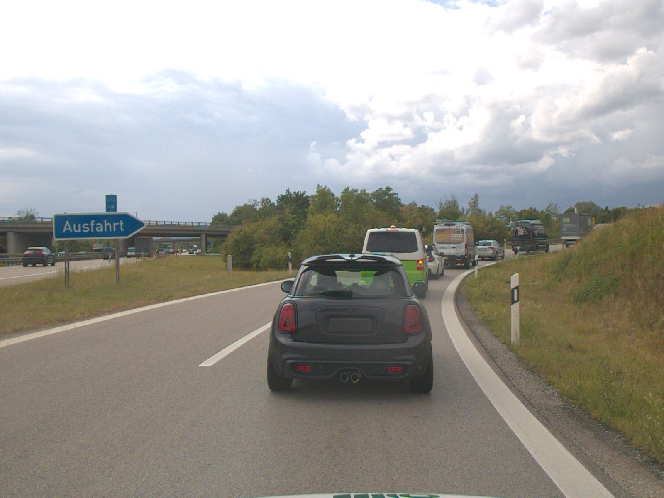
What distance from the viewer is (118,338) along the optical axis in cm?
1089

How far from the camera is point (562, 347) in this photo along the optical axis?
9.94m

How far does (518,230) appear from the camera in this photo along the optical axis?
5845 cm

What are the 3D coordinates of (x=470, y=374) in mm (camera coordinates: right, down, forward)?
(1661, 1436, 7977)

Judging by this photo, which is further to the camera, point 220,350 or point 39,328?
point 39,328

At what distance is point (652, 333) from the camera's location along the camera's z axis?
12.5 meters

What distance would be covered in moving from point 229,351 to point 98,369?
195 centimetres

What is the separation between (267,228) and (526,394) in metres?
60.0

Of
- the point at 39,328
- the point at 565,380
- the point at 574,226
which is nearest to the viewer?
the point at 565,380

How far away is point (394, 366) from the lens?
21.3ft

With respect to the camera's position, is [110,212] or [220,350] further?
[110,212]

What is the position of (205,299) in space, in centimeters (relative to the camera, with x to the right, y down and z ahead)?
(-347, 132, 1847)

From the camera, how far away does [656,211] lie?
23.8m

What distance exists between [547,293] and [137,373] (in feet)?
54.6

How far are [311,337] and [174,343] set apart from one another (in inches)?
177

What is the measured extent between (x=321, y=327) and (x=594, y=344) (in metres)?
6.33

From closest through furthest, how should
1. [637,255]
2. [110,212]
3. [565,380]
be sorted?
[565,380], [637,255], [110,212]

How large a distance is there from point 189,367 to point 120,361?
1.07m

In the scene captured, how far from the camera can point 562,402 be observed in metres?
6.92

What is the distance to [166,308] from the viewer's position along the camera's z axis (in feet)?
52.7

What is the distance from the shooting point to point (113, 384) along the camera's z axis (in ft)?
24.7

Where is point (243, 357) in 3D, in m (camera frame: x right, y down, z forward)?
(-1.21, 1.40, 9.16)

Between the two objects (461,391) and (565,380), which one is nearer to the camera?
(461,391)
